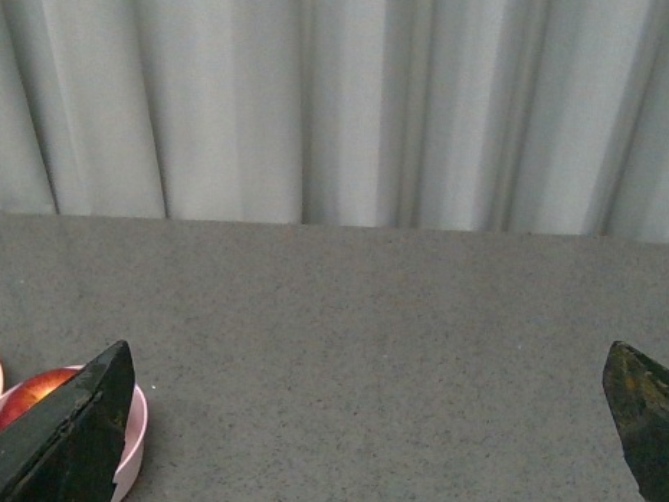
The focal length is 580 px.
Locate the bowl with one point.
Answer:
[128, 440]

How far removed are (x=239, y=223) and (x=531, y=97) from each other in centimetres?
38.1

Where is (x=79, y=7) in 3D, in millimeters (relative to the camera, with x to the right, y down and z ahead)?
(-261, -249, 564)

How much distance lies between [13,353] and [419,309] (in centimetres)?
38.5

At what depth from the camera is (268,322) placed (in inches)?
21.85

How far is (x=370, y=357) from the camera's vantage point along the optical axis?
51.8 centimetres

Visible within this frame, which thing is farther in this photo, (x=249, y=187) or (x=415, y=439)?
(x=249, y=187)

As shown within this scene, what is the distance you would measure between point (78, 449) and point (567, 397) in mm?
474

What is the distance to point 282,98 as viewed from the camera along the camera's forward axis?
63.6 cm

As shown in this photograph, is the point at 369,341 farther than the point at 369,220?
No

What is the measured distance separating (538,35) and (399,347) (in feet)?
1.247

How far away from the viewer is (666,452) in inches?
3.43

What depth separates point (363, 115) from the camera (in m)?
0.652

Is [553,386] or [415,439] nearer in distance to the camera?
[415,439]

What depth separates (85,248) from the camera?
660 millimetres

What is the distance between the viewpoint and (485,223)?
0.738m

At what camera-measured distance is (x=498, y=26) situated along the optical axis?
23.35 inches

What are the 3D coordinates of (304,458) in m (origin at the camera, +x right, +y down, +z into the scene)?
(-0.023, 0.153, 0.428)
